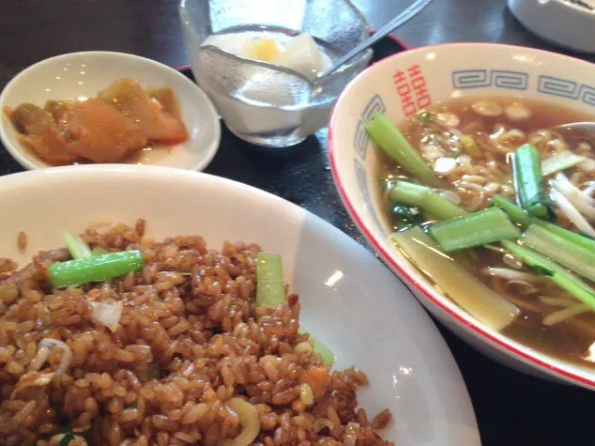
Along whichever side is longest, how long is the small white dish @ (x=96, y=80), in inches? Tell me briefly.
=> Probably 4.1 inches.
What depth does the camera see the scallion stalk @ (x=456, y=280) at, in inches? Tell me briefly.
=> 10.4 inches or so.
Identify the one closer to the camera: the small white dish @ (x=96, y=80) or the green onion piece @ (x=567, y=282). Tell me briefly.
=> The green onion piece, by the look of it.
